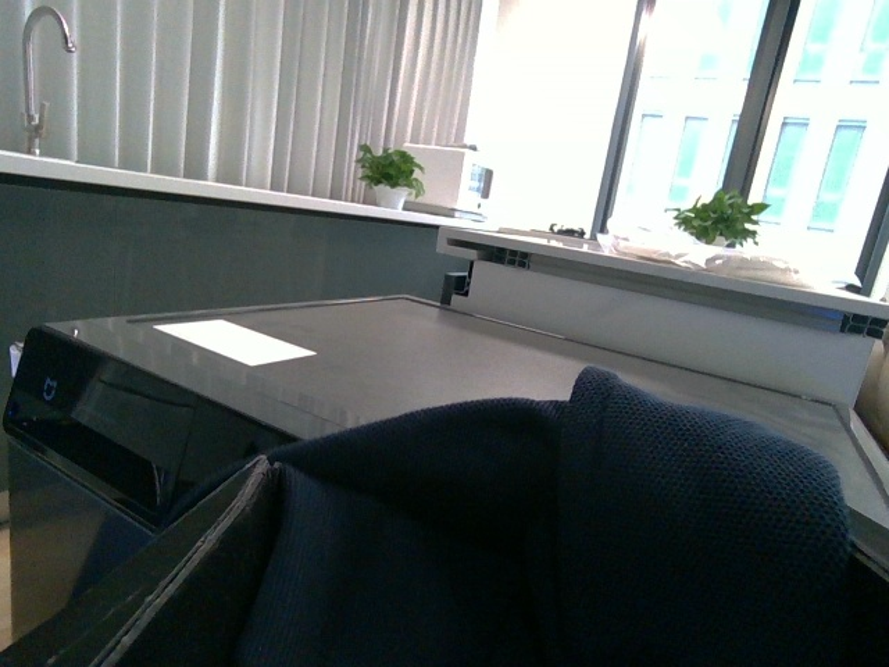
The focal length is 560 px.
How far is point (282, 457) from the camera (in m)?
0.099
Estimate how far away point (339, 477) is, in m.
0.098
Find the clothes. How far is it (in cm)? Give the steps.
Pixel: (625, 528)
Edge pixels: (279, 516), (848, 516)
Span in the image = 848 - 279 = 569 px
True span ≈ 8.1 cm
Depth = focal length × true span / span in the image = 560 × 8.1 / 569 = 8.0 cm
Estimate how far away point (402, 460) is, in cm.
9.6
